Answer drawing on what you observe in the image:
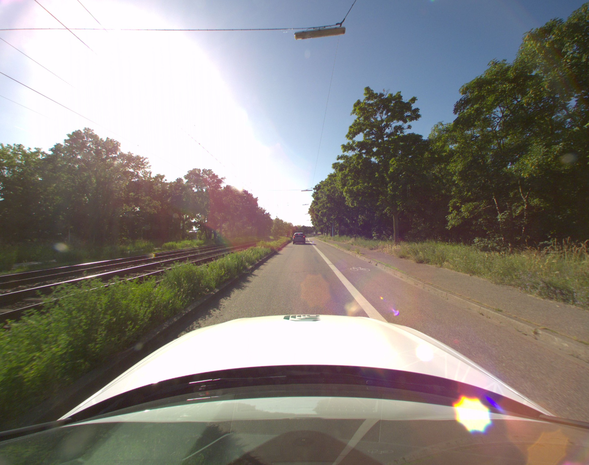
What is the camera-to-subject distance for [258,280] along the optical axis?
281 inches

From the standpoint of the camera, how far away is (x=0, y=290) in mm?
5088

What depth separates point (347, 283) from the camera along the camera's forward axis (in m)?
6.67

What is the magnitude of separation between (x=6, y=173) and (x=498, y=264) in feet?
162

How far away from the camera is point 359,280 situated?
6.96m

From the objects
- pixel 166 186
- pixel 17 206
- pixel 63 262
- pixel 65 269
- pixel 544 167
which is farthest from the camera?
pixel 166 186

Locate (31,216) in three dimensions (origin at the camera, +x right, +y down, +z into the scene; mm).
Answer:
(-26565, -1494, 21930)

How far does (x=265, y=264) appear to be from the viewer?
413 inches

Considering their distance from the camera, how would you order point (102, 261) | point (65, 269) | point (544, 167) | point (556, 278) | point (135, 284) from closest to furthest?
point (135, 284) < point (556, 278) < point (544, 167) < point (65, 269) < point (102, 261)

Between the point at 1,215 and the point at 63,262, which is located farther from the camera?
the point at 1,215

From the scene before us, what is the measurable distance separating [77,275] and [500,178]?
17.6 m

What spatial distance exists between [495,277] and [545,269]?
3.23 feet

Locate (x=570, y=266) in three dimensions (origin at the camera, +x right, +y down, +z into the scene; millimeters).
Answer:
(6542, 835, 5305)

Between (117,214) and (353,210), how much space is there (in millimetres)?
29876

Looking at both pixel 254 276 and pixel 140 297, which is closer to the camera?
pixel 140 297

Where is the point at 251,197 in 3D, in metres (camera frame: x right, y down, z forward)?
(-13.42, -9.58, 62.90)

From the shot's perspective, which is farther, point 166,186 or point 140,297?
point 166,186

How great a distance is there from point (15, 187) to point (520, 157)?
3964 centimetres

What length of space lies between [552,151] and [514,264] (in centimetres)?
451

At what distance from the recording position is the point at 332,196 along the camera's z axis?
93.2 feet

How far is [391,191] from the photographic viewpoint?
490 inches

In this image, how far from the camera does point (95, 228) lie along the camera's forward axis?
26567 mm

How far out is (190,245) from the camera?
20.5 metres
